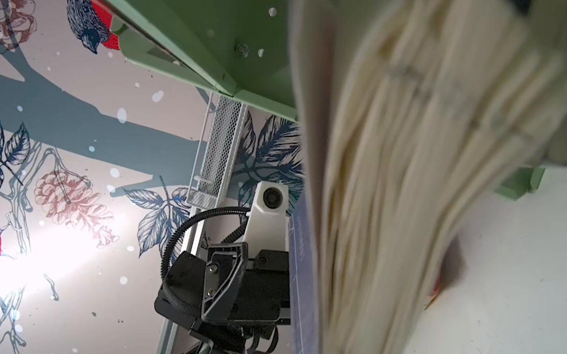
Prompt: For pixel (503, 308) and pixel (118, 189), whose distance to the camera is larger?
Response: Pixel (118, 189) sits farther back.

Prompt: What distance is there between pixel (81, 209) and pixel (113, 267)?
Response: Roughly 123 mm.

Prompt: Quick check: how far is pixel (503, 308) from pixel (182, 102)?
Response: 618 mm or so.

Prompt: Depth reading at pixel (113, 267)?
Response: Estimated at 761 mm.

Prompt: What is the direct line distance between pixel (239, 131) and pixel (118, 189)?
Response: About 273 mm apart.

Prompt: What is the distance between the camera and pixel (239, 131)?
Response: Roughly 652 mm from the viewpoint.

